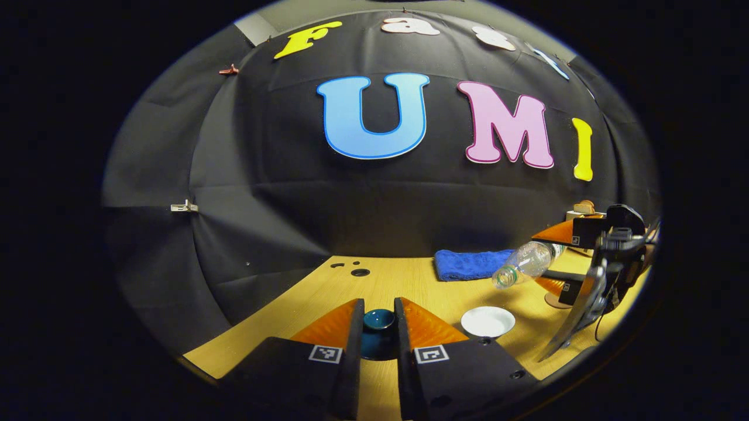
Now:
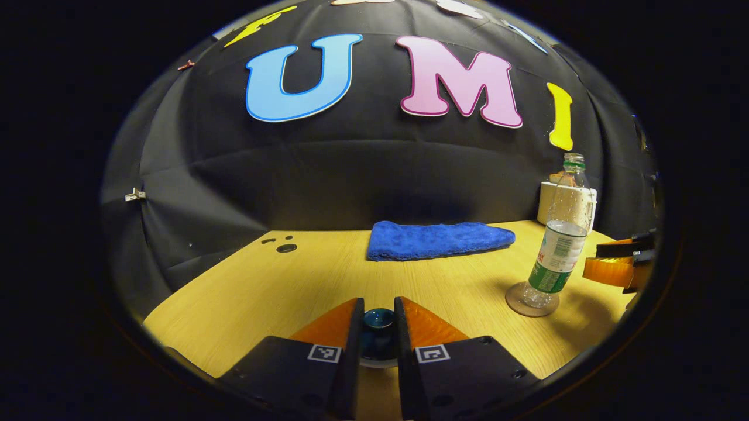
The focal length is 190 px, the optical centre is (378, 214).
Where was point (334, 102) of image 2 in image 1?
[413, 146]
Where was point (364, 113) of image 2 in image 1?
[437, 159]
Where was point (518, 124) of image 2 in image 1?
[550, 164]
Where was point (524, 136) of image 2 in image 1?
[554, 173]
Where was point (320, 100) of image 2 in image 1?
[401, 143]
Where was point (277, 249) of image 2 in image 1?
[351, 273]
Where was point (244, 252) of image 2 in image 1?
[316, 274]
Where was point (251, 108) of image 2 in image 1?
[332, 140]
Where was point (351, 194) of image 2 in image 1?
[421, 227]
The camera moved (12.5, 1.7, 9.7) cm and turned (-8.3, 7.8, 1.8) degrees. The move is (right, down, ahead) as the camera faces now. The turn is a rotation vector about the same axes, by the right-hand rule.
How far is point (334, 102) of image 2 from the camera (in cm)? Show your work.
Match in image 1: (413, 146)
Lens distortion: too large to triangulate
Depth by eye ≈ 36.2 cm
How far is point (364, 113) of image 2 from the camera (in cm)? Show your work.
Match in image 1: (437, 159)
Lens distortion: too large to triangulate
Depth by eye ≈ 38.6 cm
